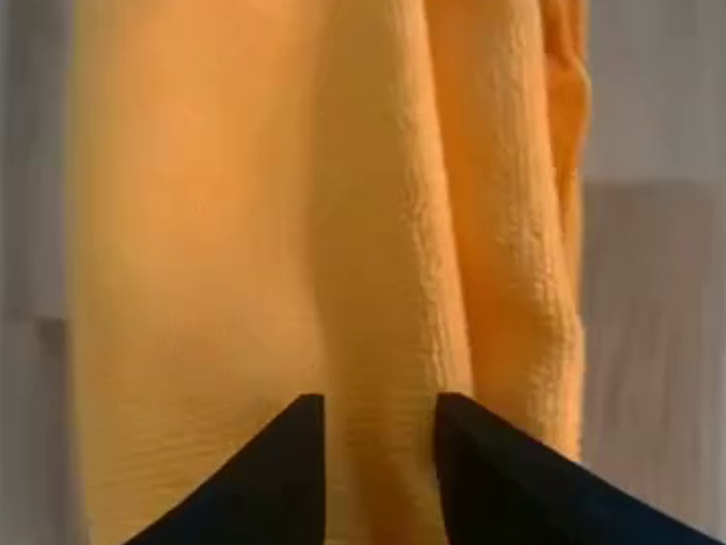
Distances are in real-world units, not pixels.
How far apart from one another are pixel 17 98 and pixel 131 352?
0.234 ft

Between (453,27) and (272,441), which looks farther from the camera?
(453,27)

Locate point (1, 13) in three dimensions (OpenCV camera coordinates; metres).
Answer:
(-0.087, -0.062, 0.156)

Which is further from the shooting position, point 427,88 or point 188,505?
point 427,88

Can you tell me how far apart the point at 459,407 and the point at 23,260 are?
0.110 meters

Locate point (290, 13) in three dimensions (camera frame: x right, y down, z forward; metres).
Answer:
(-0.016, -0.056, 0.146)

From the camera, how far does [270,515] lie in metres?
0.064

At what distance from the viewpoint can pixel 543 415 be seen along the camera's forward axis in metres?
0.115

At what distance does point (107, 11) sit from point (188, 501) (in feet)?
0.393

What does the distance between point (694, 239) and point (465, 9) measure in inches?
3.04

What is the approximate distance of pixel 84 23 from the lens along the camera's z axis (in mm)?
149

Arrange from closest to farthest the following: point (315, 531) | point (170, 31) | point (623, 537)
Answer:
point (623, 537), point (315, 531), point (170, 31)

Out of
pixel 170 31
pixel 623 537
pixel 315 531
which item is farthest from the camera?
pixel 170 31

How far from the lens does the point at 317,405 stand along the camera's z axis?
0.100m

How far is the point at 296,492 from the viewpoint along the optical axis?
7.1 centimetres

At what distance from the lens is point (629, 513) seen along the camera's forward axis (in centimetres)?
6.6

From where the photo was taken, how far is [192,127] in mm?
141

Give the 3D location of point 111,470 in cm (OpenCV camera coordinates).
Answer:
(-5.2, 4.1, 13.0)

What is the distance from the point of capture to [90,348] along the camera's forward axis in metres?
0.135

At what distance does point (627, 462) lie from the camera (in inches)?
6.01

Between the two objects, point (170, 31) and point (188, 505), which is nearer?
point (188, 505)

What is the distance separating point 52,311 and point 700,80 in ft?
0.529
